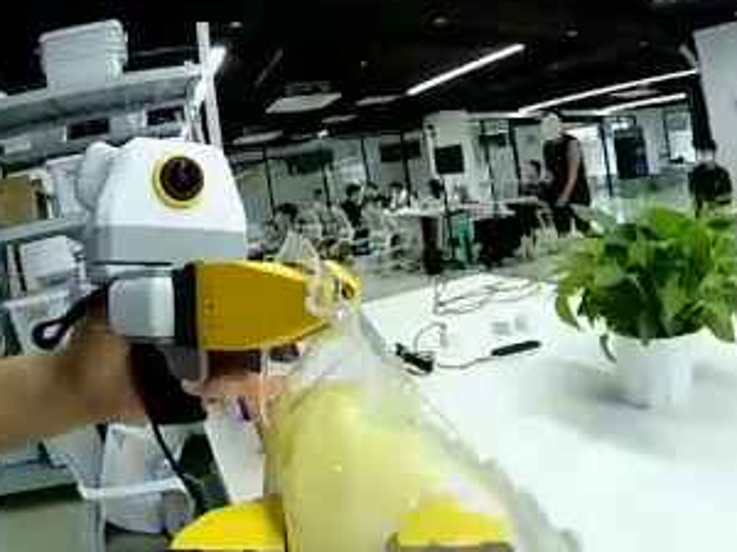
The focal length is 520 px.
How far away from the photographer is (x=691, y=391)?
29.06 inches

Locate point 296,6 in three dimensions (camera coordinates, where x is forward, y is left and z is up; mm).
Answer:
(3659, 555, 2133)

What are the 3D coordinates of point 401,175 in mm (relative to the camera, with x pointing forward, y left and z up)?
(5853, -384, 1155)

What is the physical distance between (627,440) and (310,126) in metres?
5.24

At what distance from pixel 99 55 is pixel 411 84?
3.86 m

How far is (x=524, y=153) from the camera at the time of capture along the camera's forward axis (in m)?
5.79

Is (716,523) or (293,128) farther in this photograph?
(293,128)

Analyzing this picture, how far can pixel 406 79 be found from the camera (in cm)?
529.9

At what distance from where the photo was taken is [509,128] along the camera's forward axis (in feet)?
19.00

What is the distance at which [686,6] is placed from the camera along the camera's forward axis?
3.99 metres

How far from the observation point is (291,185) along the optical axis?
17.865ft

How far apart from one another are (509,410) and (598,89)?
5.58m

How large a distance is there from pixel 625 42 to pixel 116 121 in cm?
530.8

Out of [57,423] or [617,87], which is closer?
[57,423]

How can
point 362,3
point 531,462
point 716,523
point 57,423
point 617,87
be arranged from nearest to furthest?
point 57,423
point 716,523
point 531,462
point 362,3
point 617,87

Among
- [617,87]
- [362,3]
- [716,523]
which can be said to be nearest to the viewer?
[716,523]

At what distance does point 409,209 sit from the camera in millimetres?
5766

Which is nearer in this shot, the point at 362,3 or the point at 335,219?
the point at 362,3

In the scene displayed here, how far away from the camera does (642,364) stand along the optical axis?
2.313 ft

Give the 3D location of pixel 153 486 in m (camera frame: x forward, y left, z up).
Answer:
(1.072, 0.501, -0.502)

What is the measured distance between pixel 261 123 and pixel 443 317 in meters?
4.30

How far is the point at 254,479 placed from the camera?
2.409ft

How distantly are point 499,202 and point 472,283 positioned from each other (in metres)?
4.05
